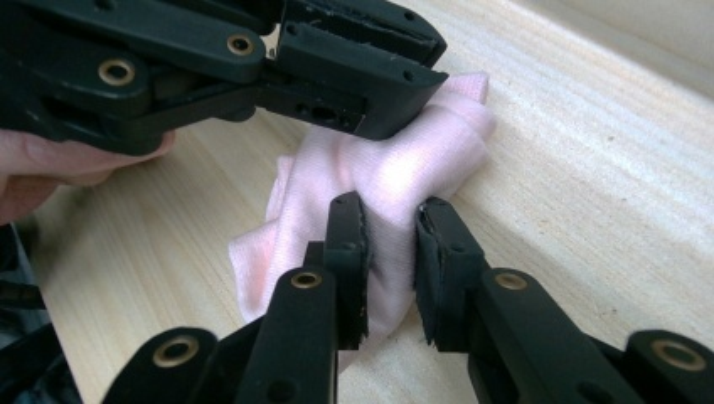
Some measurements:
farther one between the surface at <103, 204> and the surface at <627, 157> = surface at <103, 204>
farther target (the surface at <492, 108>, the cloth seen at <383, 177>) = surface at <492, 108>
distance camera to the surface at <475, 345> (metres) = 0.07
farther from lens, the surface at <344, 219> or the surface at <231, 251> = surface at <231, 251>
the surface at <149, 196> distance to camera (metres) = 0.16
